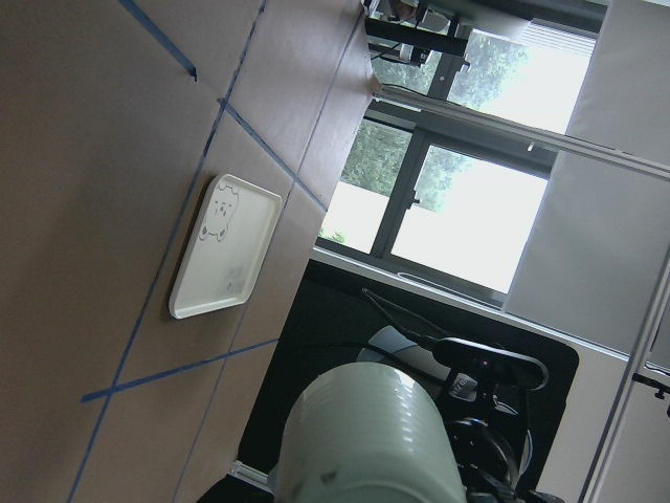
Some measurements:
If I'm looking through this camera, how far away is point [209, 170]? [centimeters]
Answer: 66.1
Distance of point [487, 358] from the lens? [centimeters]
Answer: 40.5
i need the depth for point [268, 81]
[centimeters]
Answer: 74.2
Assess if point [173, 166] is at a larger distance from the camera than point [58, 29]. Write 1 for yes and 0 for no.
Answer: 1
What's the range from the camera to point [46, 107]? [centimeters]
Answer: 37.7
